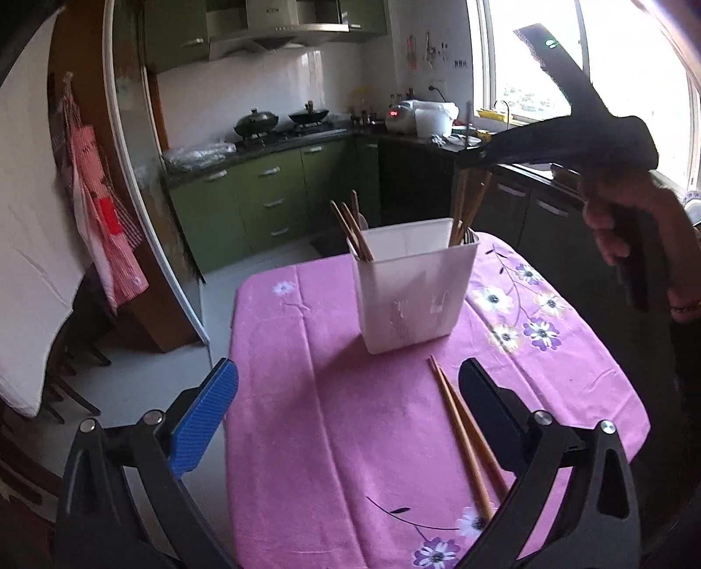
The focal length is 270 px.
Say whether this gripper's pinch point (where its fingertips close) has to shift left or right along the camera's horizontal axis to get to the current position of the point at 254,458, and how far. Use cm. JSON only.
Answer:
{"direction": "left", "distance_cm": 10.7}

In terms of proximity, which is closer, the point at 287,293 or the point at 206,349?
the point at 287,293

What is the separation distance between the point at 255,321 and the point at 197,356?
1.103m

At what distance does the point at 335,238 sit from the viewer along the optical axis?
2.002 m

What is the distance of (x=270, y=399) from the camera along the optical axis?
31.5cm

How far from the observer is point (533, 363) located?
0.308 m

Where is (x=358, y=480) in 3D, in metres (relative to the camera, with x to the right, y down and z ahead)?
(0.011, 0.204, 0.230)

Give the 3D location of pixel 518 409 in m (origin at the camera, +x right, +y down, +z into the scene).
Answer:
(0.058, 0.041, 0.071)

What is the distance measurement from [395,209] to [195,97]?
5.628 ft

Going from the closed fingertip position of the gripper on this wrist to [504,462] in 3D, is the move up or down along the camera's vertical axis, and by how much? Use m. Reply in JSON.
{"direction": "down", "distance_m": 0.024}

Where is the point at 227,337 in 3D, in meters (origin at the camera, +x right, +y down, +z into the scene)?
(-0.660, 0.278, 1.354)

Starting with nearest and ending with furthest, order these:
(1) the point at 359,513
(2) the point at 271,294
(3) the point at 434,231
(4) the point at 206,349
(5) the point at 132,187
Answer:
1. (1) the point at 359,513
2. (3) the point at 434,231
3. (2) the point at 271,294
4. (5) the point at 132,187
5. (4) the point at 206,349

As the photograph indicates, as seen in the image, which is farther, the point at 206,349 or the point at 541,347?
the point at 206,349

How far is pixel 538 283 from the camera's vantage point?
17.03 inches

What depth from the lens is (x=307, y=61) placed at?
1.609 m

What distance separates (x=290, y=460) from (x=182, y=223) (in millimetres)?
1655

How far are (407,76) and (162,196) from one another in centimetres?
191.2

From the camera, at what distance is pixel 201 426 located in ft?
0.255

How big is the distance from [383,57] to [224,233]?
1.855 meters

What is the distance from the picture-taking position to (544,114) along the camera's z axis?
99.4 centimetres

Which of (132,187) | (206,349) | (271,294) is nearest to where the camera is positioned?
(271,294)

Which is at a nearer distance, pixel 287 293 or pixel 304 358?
pixel 304 358

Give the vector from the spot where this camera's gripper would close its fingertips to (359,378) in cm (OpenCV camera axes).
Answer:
(1.6, 8.3, 20.2)

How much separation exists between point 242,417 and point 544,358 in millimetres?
429

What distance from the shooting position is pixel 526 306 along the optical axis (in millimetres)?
394

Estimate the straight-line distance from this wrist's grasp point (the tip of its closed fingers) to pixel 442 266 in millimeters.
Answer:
187

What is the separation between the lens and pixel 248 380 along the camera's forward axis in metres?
0.339
